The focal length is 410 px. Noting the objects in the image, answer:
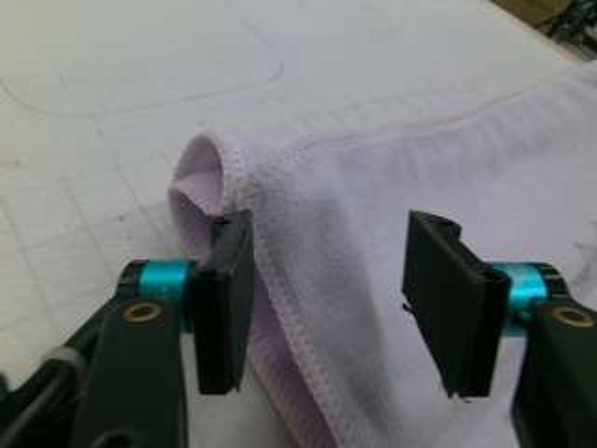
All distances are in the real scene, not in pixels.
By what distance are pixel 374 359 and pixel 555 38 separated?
3.041 metres

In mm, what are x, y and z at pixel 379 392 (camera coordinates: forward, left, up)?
(92, -18, -38)

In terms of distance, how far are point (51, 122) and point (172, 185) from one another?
0.264 feet

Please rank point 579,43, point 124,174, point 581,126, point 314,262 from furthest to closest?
point 579,43 > point 581,126 > point 124,174 > point 314,262

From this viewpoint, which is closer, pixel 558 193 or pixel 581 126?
pixel 558 193

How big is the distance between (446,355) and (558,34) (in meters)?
3.044

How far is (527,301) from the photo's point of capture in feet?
0.245

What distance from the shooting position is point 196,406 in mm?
112

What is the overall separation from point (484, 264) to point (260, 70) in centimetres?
19.2

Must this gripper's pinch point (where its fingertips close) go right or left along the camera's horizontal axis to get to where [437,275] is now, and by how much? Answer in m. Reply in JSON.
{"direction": "right", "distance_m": 0.021}

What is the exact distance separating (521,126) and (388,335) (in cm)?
17.1

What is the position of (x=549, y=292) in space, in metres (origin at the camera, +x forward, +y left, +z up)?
(0.075, -0.046, -0.013)

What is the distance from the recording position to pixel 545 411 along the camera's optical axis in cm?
6.5

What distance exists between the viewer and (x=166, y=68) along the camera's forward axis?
0.681 feet

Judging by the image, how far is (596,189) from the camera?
0.717 feet

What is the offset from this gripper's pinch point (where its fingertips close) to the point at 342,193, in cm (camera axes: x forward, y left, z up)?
(0.6, -0.5, 1.6)

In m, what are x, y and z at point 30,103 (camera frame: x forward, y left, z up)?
(0.165, 0.111, 0.050)

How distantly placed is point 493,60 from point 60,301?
368mm

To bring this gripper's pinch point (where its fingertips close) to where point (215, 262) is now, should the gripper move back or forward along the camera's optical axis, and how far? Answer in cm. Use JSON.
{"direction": "back", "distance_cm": 4.0}

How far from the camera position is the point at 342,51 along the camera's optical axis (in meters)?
0.276

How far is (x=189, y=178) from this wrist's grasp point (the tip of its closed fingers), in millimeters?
44

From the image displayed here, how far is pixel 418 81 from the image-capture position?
0.280 m

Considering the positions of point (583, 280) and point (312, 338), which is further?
point (583, 280)

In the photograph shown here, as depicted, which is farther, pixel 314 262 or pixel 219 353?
pixel 314 262

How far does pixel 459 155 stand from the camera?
18.3 cm

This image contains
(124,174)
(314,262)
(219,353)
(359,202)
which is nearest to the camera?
(219,353)

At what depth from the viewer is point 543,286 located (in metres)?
0.076
